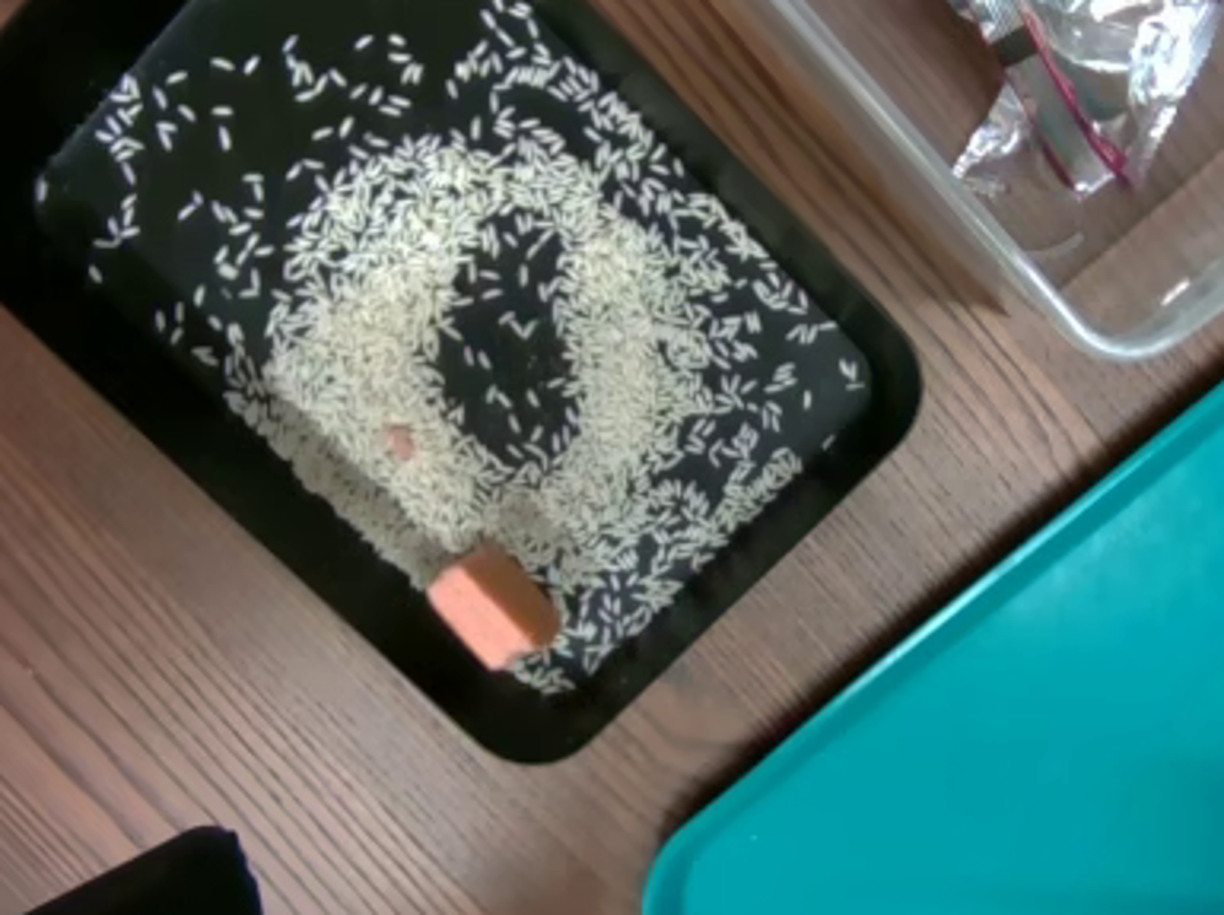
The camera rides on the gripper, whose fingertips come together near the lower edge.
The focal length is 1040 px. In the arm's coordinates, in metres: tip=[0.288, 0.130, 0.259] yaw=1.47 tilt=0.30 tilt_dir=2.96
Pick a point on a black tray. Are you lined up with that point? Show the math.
Black tray: at (39, 77)
Where the gripper would land: (727, 501)
Error right in the picture ≈ -0.209 m
Error up in the picture ≈ 0.132 m
Picture right, in the arm's axes = (cos(yaw), sin(yaw)) = (cos(1.47), sin(1.47)) = (0.101, 0.995)
Picture up, in the arm's axes = (-sin(yaw), cos(yaw)) = (-0.995, 0.101)
Move = error right × picture right + error up × picture up = -0.209 × (0.101, 0.995) + 0.132 × (-0.995, 0.101) = (-0.152, -0.195) m
New position = tip + move = (0.288, 0.130) + (-0.152, -0.195) = (0.136, -0.065) m
Distance to move = √((-0.152)² + (-0.195)²) = 0.247 m
Lined up (within 0.02 m)? 0.247 ≥ 0.02, so no
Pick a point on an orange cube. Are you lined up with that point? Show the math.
Orange cube: at (494, 602)
Where the gripper would land: (727, 501)
Error right in the picture ≈ -0.074 m
Error up in the picture ≈ -0.028 m
Picture right, in the arm's axes = (cos(yaw), sin(yaw)) = (cos(1.47), sin(1.47)) = (0.101, 0.995)
Picture up, in the arm's axes = (-sin(yaw), cos(yaw)) = (-0.995, 0.101)
Move = error right × picture right + error up × picture up = -0.074 × (0.101, 0.995) + (-0.028) × (-0.995, 0.101) = (0.020, -0.076) m
New position = tip + move = (0.288, 0.130) + (0.020, -0.076) = (0.308, 0.054) m
Distance to move = √(0.020² + (-0.076)²) = 0.079 m
Lined up (within 0.02 m)? 0.079 ≥ 0.02, so no
